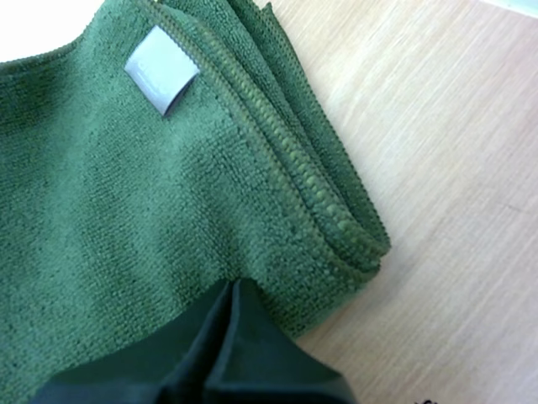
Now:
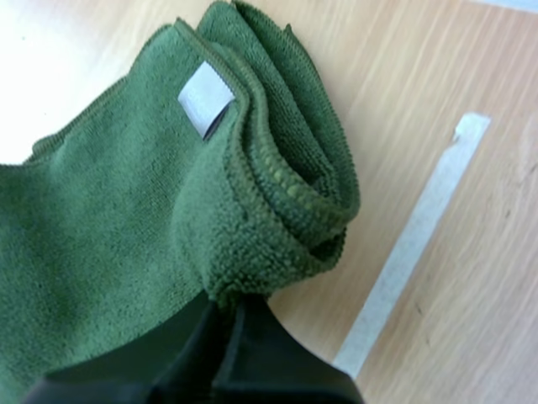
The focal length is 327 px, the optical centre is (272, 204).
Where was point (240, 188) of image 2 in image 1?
moved
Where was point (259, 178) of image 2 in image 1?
moved
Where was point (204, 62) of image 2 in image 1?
moved
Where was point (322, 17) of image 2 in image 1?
out of view
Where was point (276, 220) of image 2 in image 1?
moved
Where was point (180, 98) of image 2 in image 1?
moved
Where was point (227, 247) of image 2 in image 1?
moved
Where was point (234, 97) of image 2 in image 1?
moved
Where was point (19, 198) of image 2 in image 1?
out of view
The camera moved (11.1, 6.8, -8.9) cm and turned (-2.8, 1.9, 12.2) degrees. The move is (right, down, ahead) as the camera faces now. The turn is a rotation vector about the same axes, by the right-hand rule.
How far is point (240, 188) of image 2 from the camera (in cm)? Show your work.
In image 1: it moved, so can't triangulate
Depth ≈ 10.0 cm
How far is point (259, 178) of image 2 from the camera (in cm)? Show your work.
In image 1: it moved, so can't triangulate
Depth ≈ 10.2 cm
